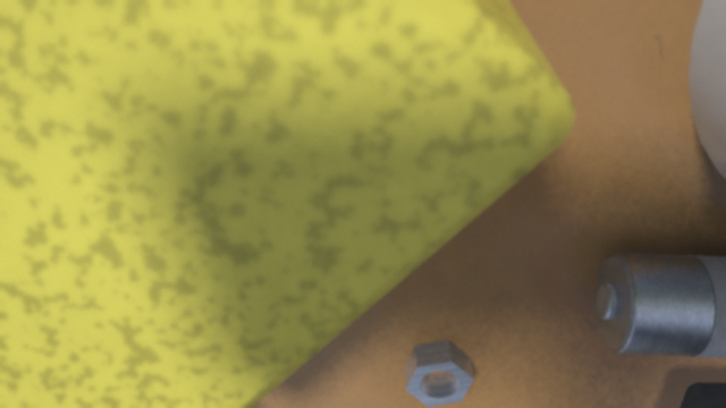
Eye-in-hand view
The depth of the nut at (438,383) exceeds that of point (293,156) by 6.2 cm.
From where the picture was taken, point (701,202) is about 9.1 cm away.
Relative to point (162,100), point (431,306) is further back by 5.8 cm.
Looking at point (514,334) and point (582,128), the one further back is point (514,334).
